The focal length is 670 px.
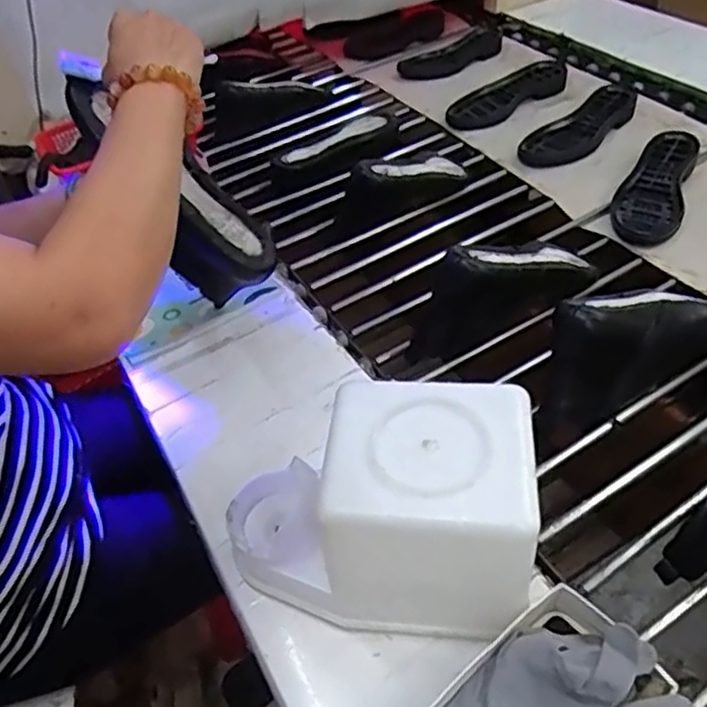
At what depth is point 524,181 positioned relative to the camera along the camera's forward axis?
3.518 feet

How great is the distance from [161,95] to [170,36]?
0.08m

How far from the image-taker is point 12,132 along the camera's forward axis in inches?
45.73

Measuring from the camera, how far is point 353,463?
47.1cm

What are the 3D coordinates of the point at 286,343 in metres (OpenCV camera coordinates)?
(-0.081, -0.013, 0.808)

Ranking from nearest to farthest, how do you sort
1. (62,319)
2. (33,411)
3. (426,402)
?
1. (62,319)
2. (426,402)
3. (33,411)

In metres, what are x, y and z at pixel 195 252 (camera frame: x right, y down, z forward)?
(-0.175, -0.112, 0.737)

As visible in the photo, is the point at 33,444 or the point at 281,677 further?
the point at 33,444

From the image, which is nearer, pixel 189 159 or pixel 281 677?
pixel 281 677

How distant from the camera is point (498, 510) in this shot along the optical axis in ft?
1.43

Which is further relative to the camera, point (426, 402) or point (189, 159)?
point (189, 159)

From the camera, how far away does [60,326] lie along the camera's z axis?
422 millimetres

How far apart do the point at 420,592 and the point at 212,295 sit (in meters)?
0.45

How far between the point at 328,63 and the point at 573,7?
593 millimetres

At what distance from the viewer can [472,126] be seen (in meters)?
1.22

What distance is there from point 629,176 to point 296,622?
84.9 cm

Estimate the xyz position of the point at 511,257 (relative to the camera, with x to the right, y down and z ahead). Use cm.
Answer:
(18.5, -11.3, 78.2)

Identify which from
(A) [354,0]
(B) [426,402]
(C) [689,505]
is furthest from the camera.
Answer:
(A) [354,0]

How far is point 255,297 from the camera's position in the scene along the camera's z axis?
85.4cm

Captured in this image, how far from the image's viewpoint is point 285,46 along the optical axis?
1.59 meters

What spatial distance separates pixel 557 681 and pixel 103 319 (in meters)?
0.39

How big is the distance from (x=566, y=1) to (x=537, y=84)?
1.564 ft

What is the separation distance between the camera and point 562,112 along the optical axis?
47.91 inches
